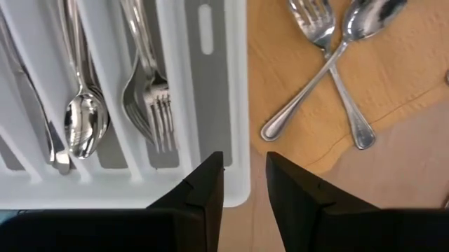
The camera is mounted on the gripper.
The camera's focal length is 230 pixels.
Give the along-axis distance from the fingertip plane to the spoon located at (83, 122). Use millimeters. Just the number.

104

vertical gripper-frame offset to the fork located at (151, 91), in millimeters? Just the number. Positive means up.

12

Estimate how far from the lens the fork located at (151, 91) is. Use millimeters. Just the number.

206

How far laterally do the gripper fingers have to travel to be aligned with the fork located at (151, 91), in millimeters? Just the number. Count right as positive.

-75

